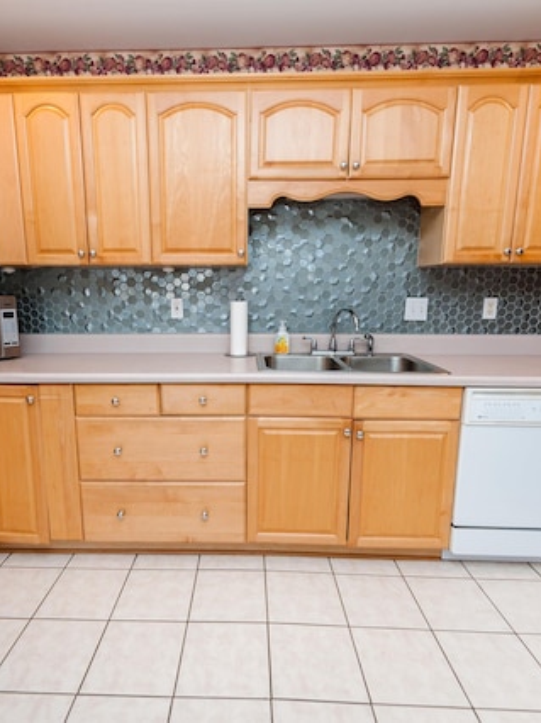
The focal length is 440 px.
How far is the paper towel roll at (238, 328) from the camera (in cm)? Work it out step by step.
Edge pixels: (239, 299), (238, 357)
Physical span ≈ 29.0 cm
Apparent span = √((239 − 238)² + (357 − 299)²) = 58 px
Distance = focal length × physical span ÷ apparent span = 440 × 29.0 ÷ 58 = 220.0 cm
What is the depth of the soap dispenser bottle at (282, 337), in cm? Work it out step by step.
Edge pixels: (283, 320), (281, 354)
Physical span ≈ 17.6 cm
Apparent span = √((283 − 281)² + (354 − 320)²) = 34 px
Distance = focal length × physical span ÷ apparent span = 440 × 17.6 ÷ 34 = 227.8 cm
